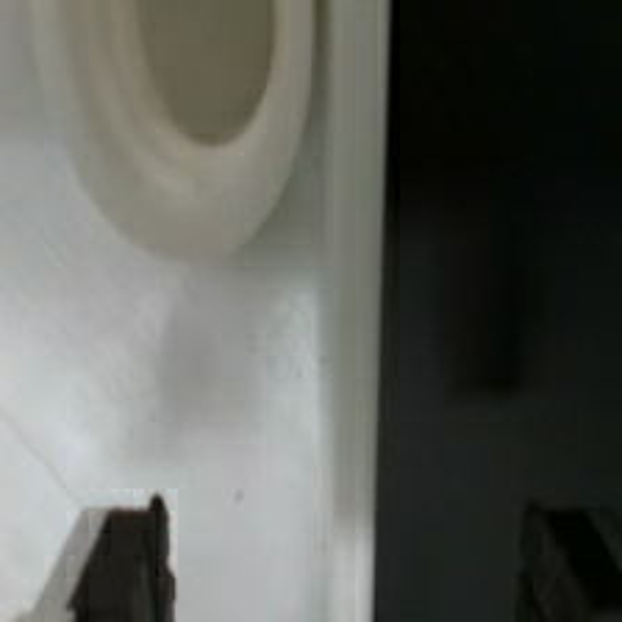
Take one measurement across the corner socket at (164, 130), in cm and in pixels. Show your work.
Real span ≈ 4.3 cm
Edge pixels: (59, 130), (304, 130)
Apparent span = 304 − 59 = 245 px
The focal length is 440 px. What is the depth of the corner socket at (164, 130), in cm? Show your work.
Distance from the camera = focal length × real span / apparent span = 440 × 4.3 / 245 = 7.7 cm
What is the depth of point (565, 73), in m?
0.083
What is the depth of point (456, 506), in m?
0.105
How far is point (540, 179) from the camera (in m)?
0.087
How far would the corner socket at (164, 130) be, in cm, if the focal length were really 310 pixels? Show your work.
Distance from the camera = focal length × real span / apparent span = 310 × 4.3 / 245 = 5.4 cm
